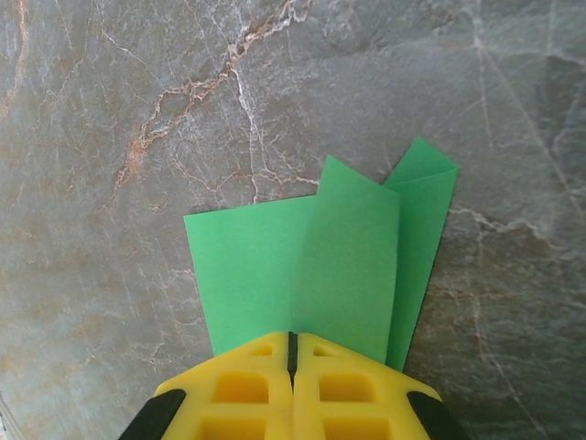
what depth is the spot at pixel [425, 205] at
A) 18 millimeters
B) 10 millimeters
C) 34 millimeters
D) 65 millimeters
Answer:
D)
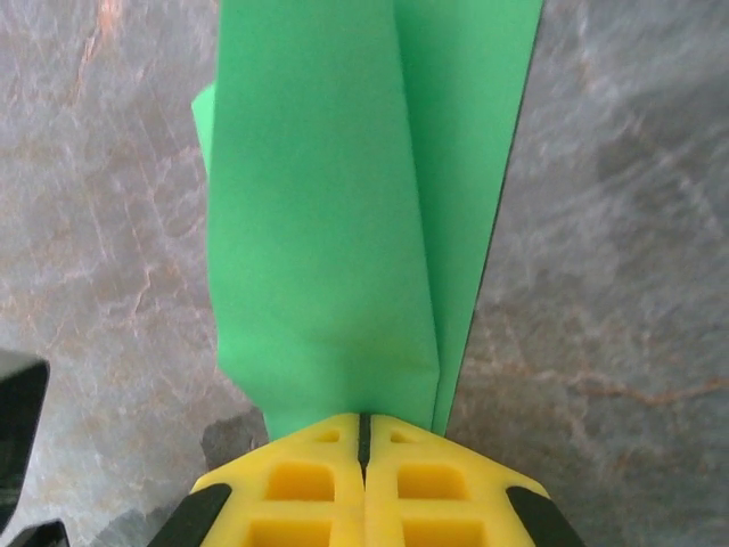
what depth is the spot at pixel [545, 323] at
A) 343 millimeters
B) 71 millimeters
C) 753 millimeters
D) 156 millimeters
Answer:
B)
